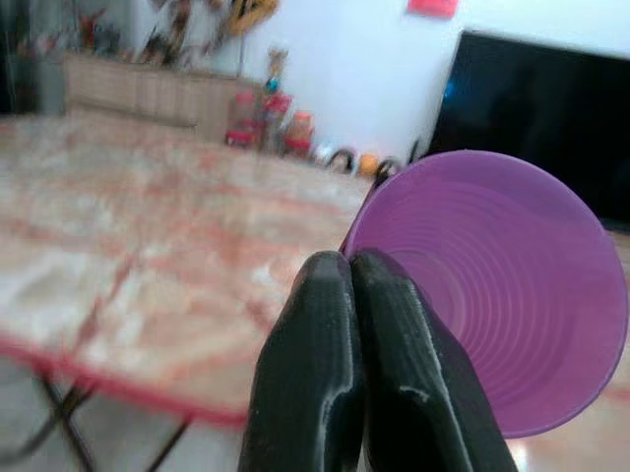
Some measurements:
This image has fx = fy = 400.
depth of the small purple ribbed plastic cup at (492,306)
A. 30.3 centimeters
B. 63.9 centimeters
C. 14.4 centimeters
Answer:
C
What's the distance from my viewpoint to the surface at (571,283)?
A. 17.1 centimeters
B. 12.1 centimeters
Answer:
B
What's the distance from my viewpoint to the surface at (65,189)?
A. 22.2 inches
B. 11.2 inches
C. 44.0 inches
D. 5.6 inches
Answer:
A
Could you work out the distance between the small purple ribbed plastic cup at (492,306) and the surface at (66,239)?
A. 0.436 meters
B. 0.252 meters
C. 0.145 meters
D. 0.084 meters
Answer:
A
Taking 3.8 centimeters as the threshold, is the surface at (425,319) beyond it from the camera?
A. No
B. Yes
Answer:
B
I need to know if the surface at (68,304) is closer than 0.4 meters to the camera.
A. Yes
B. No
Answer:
A
